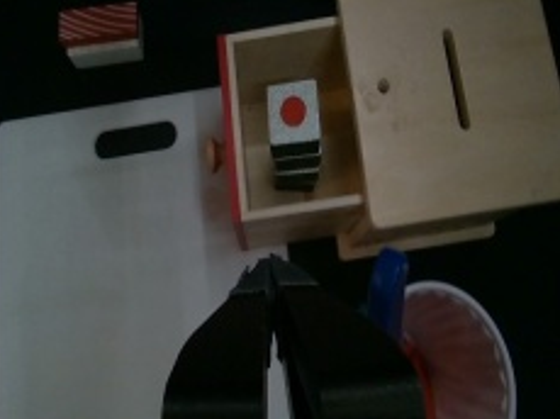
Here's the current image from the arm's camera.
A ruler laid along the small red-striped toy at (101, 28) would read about 7 cm.
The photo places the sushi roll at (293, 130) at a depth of 27 cm.
